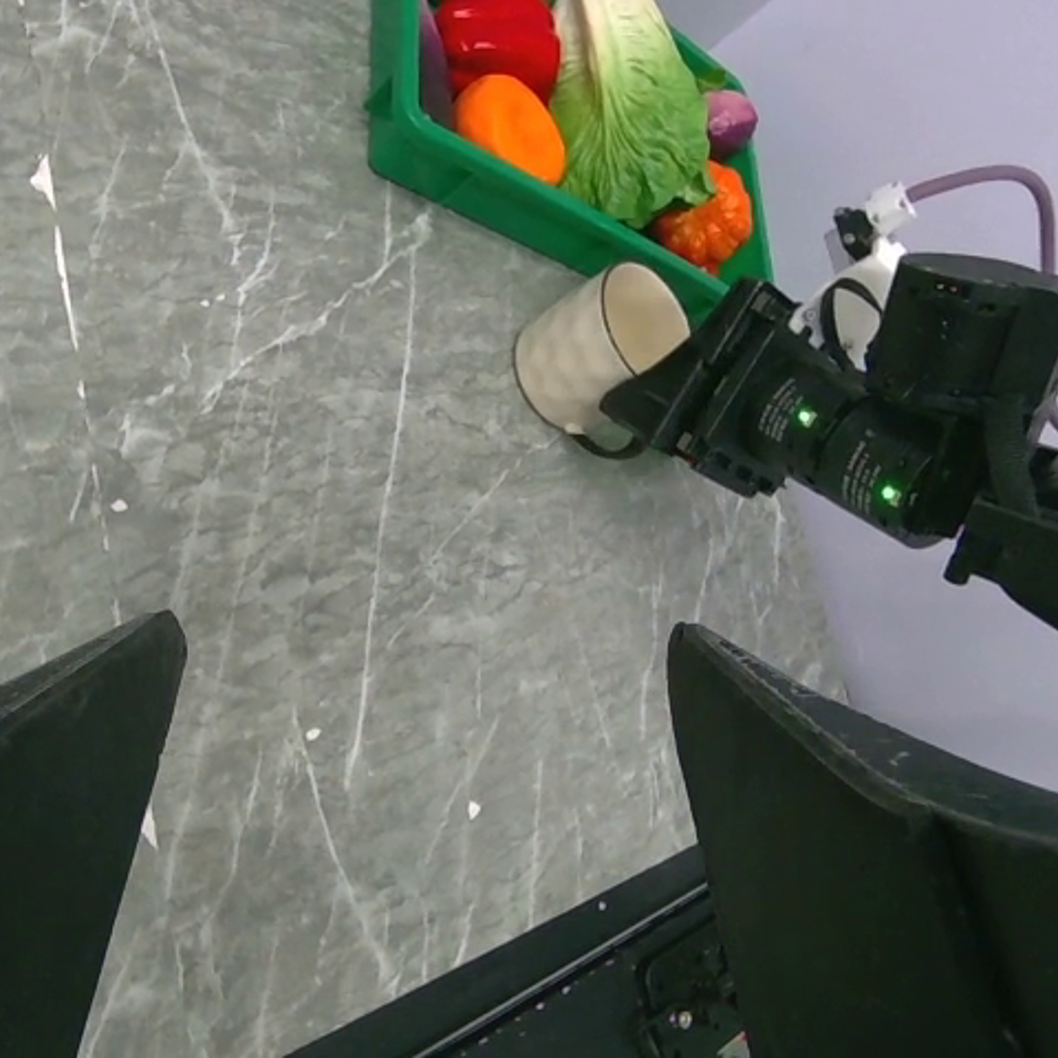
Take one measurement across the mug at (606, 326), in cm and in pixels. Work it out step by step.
Physical span: about 11.4 cm
Opposite edges: (565, 430), (633, 262)
Apparent span = sqrt((633 - 565)^2 + (430 - 262)^2) = 181 px
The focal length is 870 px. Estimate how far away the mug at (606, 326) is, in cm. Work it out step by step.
Distance from the camera = focal length * physical span / apparent span = 870 * 11.4 / 181 = 54.8 cm
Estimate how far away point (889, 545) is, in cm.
76.0
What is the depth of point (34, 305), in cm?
39.1
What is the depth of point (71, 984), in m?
0.109
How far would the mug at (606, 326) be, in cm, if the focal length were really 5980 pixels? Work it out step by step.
Distance from the camera = focal length * physical span / apparent span = 5980 * 11.4 / 181 = 376.6 cm
